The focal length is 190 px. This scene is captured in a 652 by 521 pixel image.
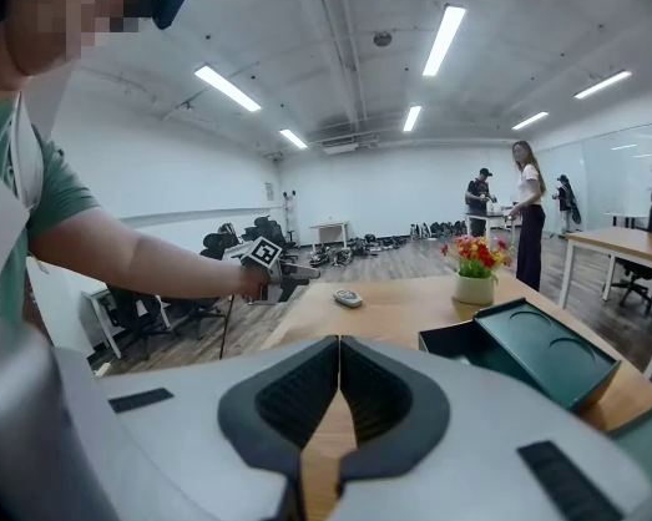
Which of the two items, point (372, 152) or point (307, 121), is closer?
point (307, 121)

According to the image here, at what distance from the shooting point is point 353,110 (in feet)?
11.59

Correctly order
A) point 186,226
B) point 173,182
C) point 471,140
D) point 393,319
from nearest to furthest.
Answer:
point 393,319, point 173,182, point 186,226, point 471,140

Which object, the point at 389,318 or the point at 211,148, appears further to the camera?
the point at 211,148

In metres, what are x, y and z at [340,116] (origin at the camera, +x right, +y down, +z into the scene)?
(0.316, -3.507, 3.854)

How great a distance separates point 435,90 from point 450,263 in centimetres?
384.2

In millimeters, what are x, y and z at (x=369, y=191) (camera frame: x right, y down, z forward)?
(1259, -2016, 5157)

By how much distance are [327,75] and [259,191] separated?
3.29 metres

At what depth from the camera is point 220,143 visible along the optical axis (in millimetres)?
3355

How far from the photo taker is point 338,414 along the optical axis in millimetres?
259

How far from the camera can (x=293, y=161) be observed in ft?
18.04

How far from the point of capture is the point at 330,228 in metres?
5.63

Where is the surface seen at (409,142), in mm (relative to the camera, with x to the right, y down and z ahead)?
(2242, -3200, 4263)

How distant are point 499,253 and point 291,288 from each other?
0.56 metres

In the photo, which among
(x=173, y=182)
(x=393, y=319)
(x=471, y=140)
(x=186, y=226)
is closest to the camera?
(x=393, y=319)

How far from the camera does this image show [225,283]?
405 mm

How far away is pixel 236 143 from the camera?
3.80 metres

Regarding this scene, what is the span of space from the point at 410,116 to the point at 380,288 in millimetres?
3925

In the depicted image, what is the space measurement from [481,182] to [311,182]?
4532 millimetres

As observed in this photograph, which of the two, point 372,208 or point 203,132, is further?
point 372,208

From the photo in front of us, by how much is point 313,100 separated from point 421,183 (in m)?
3.62

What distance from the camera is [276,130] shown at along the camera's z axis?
4.03 metres

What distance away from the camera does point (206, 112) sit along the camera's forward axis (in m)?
2.64
